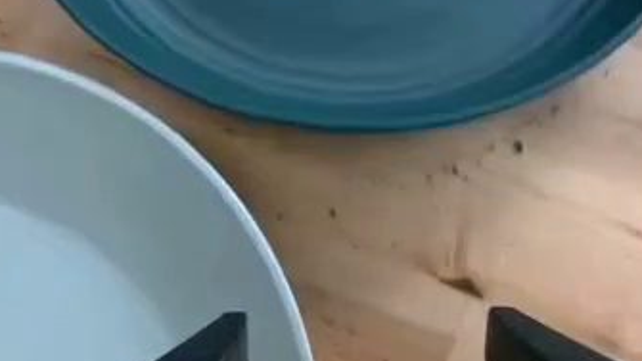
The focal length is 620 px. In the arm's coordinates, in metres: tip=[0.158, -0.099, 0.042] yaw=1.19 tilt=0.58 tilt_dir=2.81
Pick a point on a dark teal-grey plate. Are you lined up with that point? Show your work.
Dark teal-grey plate: at (347, 6)
Spot straight below the gripper: (358, 344)
Gap right in the picture: about -0.002 m
Gap up in the picture: about 0.097 m
Picture right, in the arm's axes = (cos(yaw), sin(yaw)) = (cos(1.19), sin(1.19)) = (0.372, 0.928)
Picture up, in the arm's axes = (-sin(yaw), cos(yaw)) = (-0.928, 0.372)
Move = gap right * picture right + gap up * picture up = -0.002 * (0.372, 0.928) + 0.097 * (-0.928, 0.372) = (-0.091, 0.034) m
Goal = tip + move = (0.158, -0.099) + (-0.091, 0.034) = (0.067, -0.065) m
Length of the move = sqrt((-0.091)^2 + 0.034^2) = 0.097 m
Lined up (within 0.02 m)? 0.097 >= 0.02, so no
